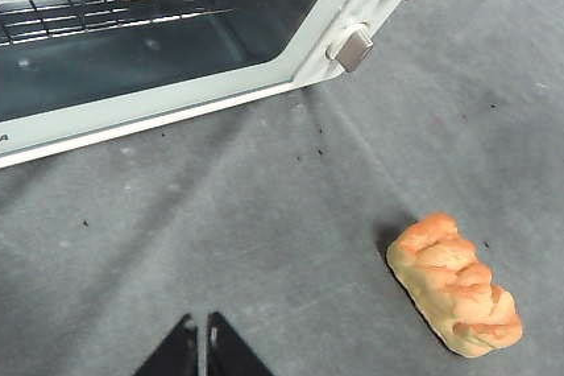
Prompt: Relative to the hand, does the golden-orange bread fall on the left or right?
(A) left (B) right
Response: B

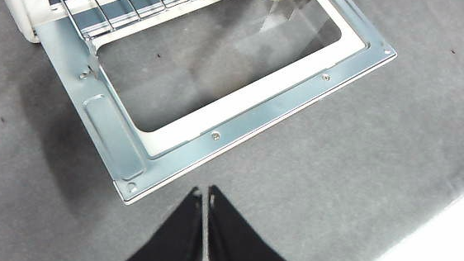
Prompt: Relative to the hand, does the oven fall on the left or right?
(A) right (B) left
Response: B

